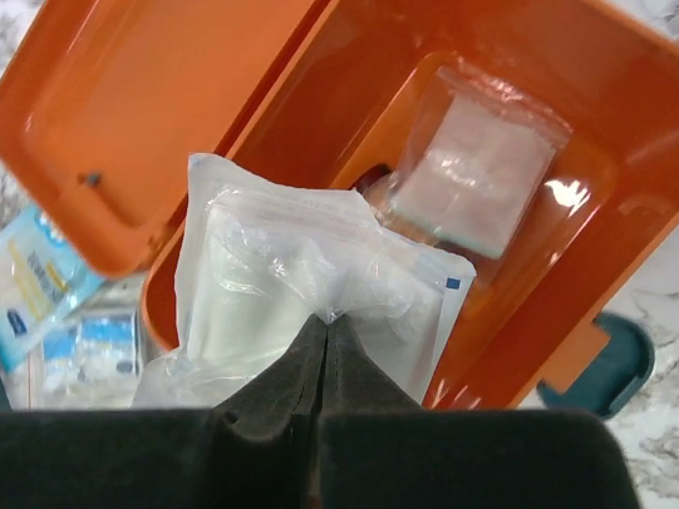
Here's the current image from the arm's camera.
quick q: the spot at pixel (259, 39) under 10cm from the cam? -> No.
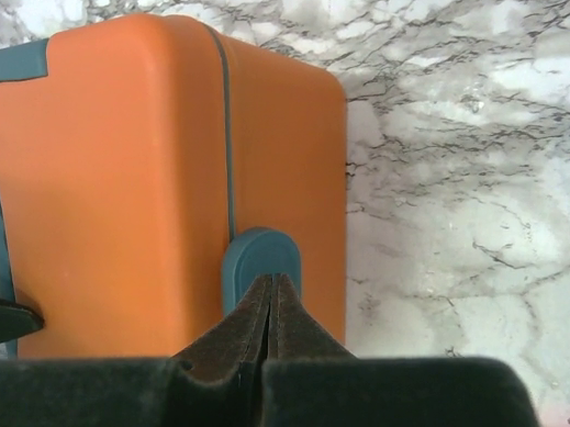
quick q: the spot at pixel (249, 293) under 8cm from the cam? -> No.
